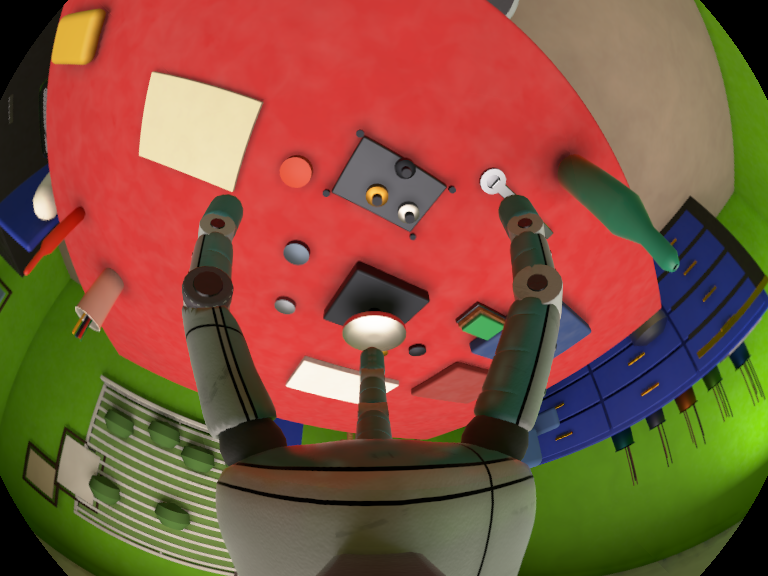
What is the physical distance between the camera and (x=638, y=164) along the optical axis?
2.818 ft

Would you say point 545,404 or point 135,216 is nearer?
point 135,216

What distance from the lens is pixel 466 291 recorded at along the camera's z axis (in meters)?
0.482

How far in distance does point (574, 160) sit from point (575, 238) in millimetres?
188

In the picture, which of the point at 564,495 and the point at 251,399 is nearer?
the point at 251,399

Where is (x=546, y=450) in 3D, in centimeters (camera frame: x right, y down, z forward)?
(130.6, 130.6, 149.1)

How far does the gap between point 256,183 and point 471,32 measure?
0.345m

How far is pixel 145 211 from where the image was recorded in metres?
0.315

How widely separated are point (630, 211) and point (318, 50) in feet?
1.264

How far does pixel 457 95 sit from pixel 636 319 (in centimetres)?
98.0

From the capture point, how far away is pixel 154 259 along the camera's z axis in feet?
1.292

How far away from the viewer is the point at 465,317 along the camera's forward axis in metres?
0.517

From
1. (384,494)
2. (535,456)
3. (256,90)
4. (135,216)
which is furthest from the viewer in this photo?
(535,456)

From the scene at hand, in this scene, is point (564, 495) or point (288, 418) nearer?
point (288, 418)

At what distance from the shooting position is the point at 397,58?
21.0cm

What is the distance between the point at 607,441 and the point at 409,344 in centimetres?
273.6

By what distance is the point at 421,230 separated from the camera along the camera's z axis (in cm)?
38.4

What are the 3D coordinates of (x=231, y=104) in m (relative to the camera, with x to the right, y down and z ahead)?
(-0.190, -0.228, 0.223)

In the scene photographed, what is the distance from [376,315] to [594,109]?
139.5 cm

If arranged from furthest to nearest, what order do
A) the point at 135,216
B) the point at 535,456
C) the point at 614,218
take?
the point at 535,456 > the point at 135,216 > the point at 614,218

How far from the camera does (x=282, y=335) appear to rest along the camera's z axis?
577 mm

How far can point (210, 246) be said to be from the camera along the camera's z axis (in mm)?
66

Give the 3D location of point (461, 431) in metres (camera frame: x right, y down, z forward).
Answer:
(1.126, 2.085, 3.231)
